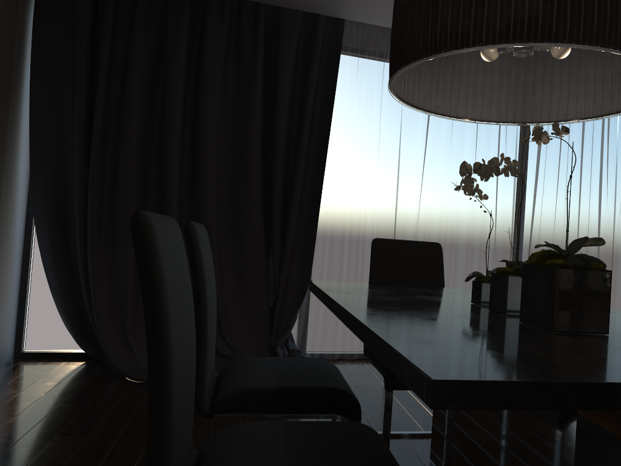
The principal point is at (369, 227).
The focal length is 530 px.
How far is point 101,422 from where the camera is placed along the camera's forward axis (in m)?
2.53

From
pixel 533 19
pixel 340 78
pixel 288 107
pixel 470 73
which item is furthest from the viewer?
pixel 340 78

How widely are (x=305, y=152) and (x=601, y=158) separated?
9.20 feet

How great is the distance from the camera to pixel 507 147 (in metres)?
4.70

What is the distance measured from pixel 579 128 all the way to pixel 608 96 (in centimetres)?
354

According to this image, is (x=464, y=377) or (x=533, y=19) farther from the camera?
(x=533, y=19)

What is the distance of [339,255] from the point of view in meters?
4.18

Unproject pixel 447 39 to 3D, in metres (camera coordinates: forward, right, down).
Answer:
(1.31, 0.19, -0.46)

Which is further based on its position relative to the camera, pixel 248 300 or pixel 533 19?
pixel 248 300

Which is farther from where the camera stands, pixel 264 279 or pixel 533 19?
pixel 264 279

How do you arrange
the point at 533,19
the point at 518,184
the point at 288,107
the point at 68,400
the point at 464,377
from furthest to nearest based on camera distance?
the point at 518,184 → the point at 288,107 → the point at 68,400 → the point at 533,19 → the point at 464,377

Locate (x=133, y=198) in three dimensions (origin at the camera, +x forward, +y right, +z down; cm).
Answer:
(349, -154, -19)

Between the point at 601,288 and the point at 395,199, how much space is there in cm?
314

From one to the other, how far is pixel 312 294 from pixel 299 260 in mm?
322

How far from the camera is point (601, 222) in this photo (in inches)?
196

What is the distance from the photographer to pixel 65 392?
2.93 metres

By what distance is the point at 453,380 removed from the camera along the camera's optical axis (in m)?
0.71

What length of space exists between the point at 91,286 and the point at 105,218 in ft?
1.47

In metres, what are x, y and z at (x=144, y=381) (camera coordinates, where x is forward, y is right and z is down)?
(3.25, -1.37, 0.94)

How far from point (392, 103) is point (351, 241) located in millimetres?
1181

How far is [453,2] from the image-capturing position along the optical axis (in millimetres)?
1302

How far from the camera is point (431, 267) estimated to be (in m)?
2.67

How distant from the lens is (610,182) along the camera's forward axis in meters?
5.02
